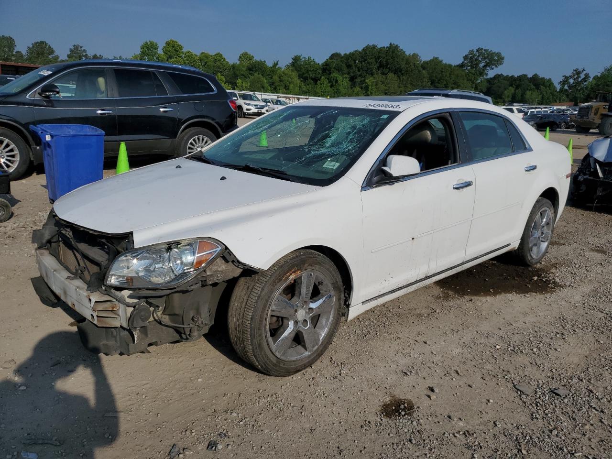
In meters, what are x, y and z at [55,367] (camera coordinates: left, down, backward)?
(1.58, 0.87, -3.14)

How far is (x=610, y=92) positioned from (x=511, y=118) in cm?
3443

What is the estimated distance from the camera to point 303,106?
445 cm

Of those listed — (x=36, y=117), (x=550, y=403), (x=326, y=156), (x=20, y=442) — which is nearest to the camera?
(x=20, y=442)

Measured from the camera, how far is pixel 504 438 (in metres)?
2.68

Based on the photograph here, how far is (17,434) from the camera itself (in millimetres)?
2543

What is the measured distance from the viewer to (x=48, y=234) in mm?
3324

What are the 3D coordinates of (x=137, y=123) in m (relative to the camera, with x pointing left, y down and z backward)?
(2.85, -1.80, -8.45)

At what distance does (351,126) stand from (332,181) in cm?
73

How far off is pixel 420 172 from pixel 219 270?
1769mm

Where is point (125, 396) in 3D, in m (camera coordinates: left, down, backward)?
(1.06, 0.97, -2.91)

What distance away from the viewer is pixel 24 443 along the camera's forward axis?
248cm

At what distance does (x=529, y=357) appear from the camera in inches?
139

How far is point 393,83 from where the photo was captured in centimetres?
7644

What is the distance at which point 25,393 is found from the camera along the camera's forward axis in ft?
9.40

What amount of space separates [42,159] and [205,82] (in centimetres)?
316

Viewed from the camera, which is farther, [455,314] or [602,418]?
[455,314]

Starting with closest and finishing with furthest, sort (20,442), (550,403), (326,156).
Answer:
(20,442)
(550,403)
(326,156)

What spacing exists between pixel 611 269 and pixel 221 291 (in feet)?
14.7

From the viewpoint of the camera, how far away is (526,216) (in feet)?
15.6

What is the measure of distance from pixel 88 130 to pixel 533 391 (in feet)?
18.8

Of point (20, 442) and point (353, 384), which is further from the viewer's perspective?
point (353, 384)
